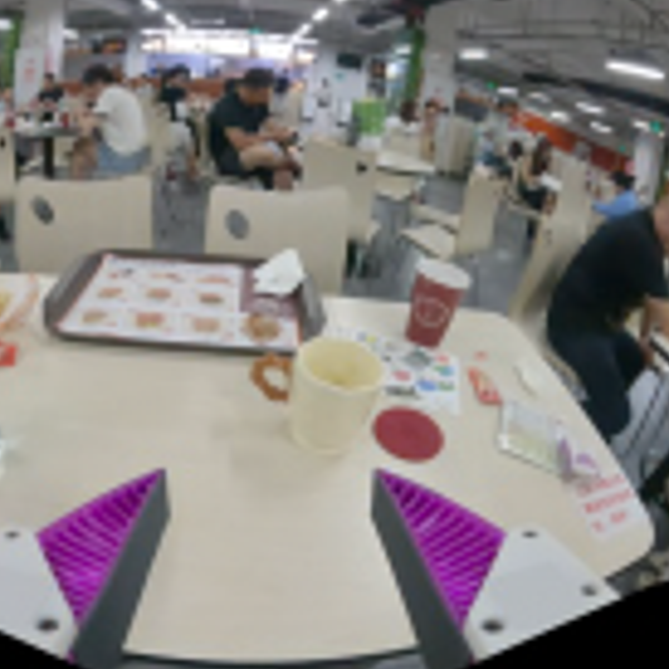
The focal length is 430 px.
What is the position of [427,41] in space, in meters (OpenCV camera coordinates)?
(1.635, -4.537, 5.425)

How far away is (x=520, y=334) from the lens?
80.4cm

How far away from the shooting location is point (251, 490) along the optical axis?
1.300ft

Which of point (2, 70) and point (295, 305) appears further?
point (2, 70)

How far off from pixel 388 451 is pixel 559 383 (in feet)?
1.297

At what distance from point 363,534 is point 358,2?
26.924 feet

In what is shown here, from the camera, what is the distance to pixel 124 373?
1.609 feet

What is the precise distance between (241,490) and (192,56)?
8206 mm

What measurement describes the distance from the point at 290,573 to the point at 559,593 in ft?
1.030

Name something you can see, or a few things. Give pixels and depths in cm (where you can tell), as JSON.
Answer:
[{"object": "pale round table", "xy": [241, 510], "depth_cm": 37.5}, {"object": "red cup", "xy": [437, 305], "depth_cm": 64.2}, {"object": "tray", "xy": [158, 300], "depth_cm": 63.7}, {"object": "pale cup", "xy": [339, 383]}, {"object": "small red disc", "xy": [407, 432], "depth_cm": 51.3}]

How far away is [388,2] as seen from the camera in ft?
17.168

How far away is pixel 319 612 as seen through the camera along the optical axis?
11.89 inches

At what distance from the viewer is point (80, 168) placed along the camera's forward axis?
2474 millimetres

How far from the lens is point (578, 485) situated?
0.478 m

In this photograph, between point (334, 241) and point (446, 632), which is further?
point (334, 241)

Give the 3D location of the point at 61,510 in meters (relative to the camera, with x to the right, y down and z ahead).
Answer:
(-0.247, 0.168, 0.311)

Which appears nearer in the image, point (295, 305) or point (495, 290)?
point (295, 305)

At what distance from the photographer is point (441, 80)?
18.987 ft
